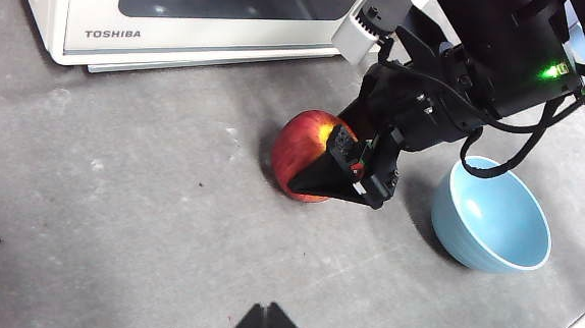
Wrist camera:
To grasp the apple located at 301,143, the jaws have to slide right.
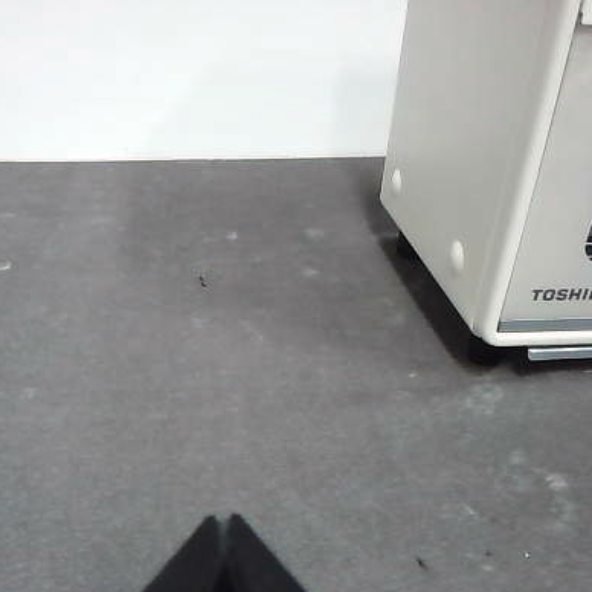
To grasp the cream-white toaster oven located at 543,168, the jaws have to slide right.
